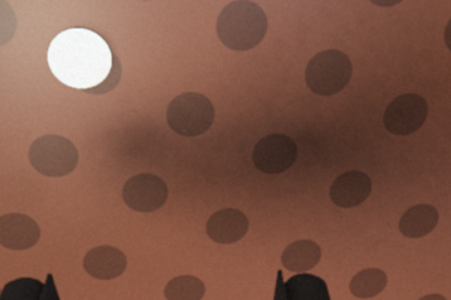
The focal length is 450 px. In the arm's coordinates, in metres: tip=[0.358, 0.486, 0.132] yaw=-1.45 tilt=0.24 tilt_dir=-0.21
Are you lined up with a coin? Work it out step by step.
Coin: at (79, 57)
Going straight down, the gripper lands at: (164, 160)
Error right in the image ≈ -0.031 m
Error up in the image ≈ 0.049 m
Image right, in the arm's axes = (cos(yaw), sin(yaw)) = (cos(-1.45), sin(-1.45)) = (0.121, -0.993)
Image up, in the arm's axes = (-sin(yaw), cos(yaw)) = (0.993, 0.121)
Move = error right × image right + error up × image up = -0.031 × (0.121, -0.993) + 0.049 × (0.993, 0.121) = (0.045, 0.037) m
Goal = tip + move = (0.358, 0.486) + (0.045, 0.037) = (0.403, 0.523) m
Length of the move = √(0.045² + 0.037²) = 0.058 m
Lined up (within 0.02 m)? 0.058 ≥ 0.02, so no
